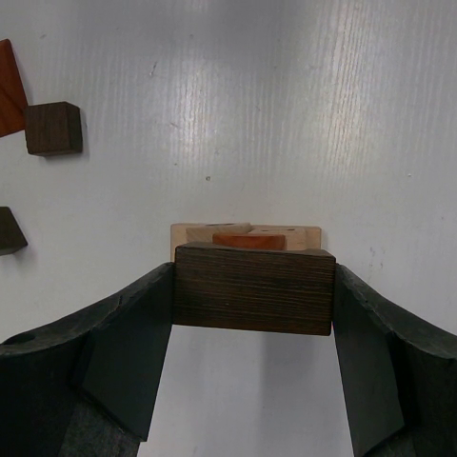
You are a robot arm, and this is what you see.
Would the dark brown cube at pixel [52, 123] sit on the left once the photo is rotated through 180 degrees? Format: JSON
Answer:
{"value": "no"}
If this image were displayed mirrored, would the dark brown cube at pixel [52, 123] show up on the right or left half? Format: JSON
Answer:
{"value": "right"}
